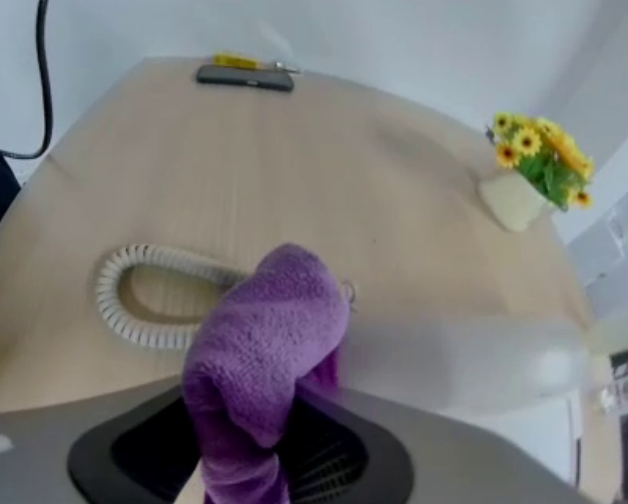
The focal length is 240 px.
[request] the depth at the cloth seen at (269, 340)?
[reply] ~0.08 m
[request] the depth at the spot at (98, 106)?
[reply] ~0.22 m
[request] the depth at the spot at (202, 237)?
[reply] ~0.17 m
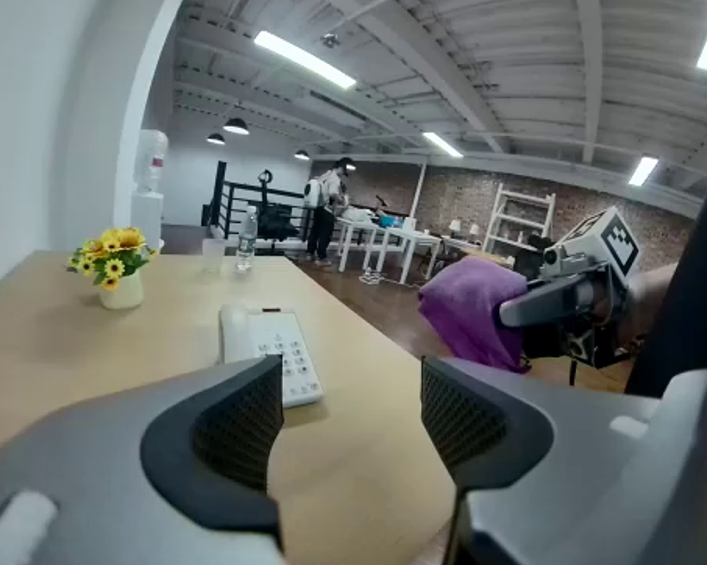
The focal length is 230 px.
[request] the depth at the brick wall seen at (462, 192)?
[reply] ~4.54 m
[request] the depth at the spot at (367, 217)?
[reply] ~3.68 m
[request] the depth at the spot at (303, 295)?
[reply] ~0.75 m
